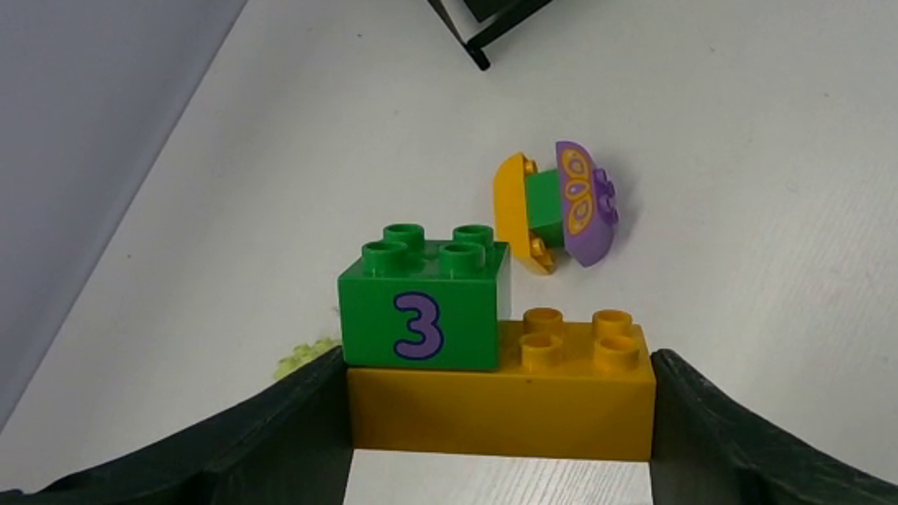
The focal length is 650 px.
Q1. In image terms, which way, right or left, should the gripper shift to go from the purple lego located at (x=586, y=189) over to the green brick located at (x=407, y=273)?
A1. Left.

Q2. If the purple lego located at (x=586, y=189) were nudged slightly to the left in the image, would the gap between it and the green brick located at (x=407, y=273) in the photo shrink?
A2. Yes.

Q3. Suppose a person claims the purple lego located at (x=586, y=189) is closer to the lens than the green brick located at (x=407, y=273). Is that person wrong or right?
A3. Wrong.

